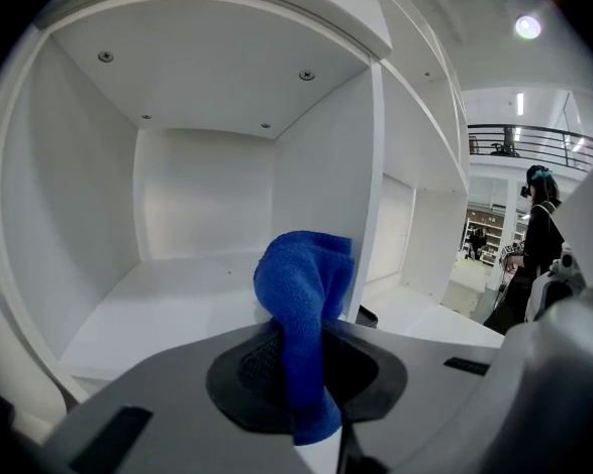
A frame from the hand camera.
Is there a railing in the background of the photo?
Yes, there is a dark railing on the upper level in the background.
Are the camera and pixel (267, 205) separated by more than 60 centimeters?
no
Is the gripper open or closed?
The gripper appears to be closed on the item it is holding.
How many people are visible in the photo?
One person
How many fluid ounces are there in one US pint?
16 fluid ounces
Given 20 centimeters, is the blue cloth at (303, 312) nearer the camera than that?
yes
